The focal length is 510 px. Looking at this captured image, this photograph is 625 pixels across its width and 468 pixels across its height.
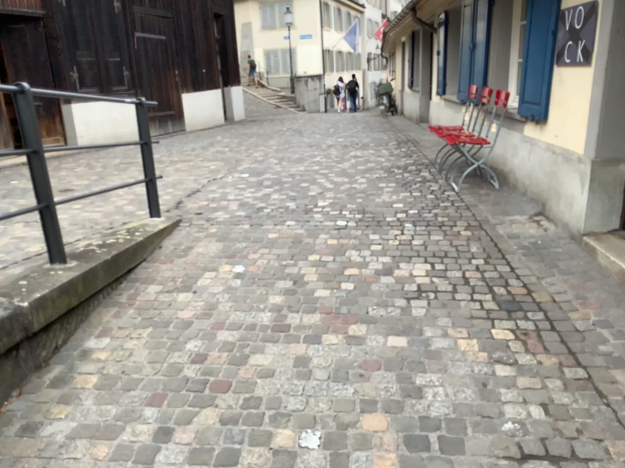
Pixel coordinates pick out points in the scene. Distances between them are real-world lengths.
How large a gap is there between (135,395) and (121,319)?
73 centimetres

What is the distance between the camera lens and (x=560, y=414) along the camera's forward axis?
200 cm

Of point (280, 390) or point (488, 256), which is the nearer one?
point (280, 390)

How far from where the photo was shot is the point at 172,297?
308 cm

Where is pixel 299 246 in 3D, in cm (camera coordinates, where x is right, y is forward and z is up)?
(-9, 379, -9)

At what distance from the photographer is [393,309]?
284 cm

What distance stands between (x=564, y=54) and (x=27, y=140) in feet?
11.3

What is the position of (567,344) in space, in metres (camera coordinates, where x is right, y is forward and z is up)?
(1.21, 2.44, -0.52)

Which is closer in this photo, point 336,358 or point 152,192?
point 336,358

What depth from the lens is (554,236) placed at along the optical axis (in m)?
3.63

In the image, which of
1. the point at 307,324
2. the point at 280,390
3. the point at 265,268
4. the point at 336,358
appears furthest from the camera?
the point at 265,268

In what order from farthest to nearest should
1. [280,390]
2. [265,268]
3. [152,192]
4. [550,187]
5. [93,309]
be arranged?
[152,192] → [550,187] → [265,268] → [93,309] → [280,390]

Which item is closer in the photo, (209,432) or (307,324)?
(209,432)

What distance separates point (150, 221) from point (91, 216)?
76 centimetres

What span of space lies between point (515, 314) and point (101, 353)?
2136mm

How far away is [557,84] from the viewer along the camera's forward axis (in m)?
3.71

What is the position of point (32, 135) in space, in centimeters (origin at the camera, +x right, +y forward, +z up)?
(-147, 268, 52)

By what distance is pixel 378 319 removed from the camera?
108 inches

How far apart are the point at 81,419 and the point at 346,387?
1102 millimetres

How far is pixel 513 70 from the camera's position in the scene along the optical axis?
14.9ft

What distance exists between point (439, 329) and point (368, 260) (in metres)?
0.95

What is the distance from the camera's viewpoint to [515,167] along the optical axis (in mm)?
4579

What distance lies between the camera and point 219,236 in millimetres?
4047
